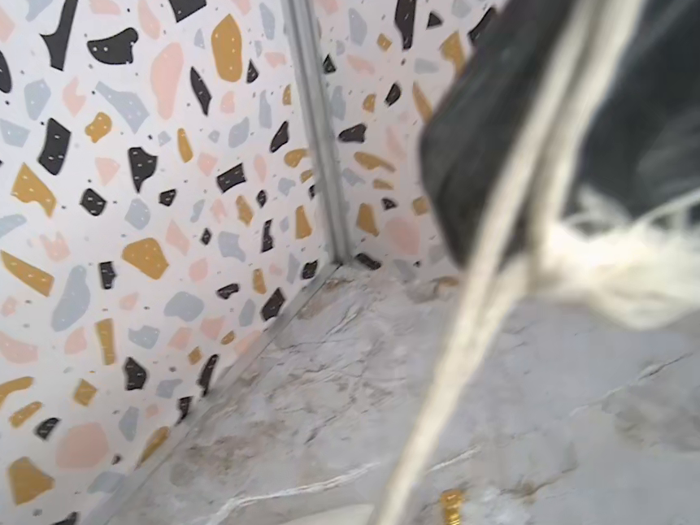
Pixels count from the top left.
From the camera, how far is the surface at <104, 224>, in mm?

Somewhere near 569 millimeters.

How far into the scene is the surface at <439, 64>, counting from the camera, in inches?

Estimated at 29.0 inches.

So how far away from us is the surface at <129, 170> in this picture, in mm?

Depth: 590 millimeters.

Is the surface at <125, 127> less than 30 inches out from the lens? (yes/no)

Yes

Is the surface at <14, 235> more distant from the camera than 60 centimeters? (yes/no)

No

